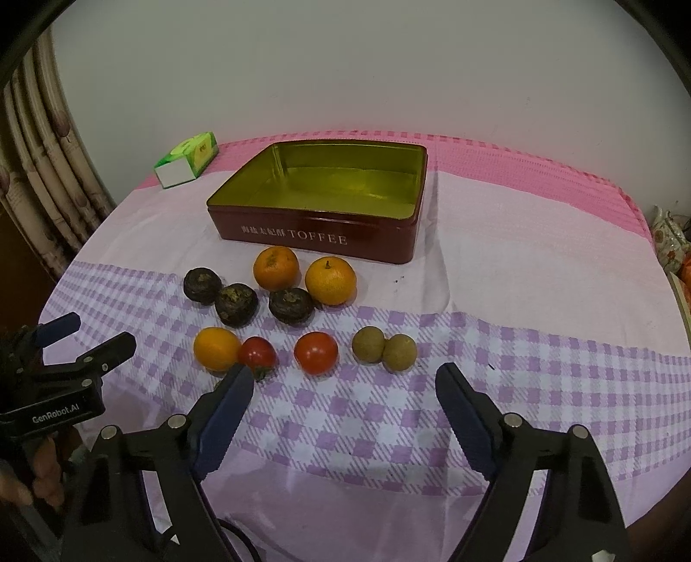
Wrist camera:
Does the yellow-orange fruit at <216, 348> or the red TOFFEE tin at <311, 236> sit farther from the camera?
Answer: The red TOFFEE tin, it's more distant.
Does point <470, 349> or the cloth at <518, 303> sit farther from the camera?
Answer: The cloth at <518, 303>, it's more distant.
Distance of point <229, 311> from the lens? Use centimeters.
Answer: Approximately 21.3 centimeters.
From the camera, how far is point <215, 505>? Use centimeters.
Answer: The depth is 13.5 centimeters.
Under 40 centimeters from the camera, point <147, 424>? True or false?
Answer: true
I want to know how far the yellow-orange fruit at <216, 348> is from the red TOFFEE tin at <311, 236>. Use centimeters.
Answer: Roughly 13.7 centimeters in a straight line.
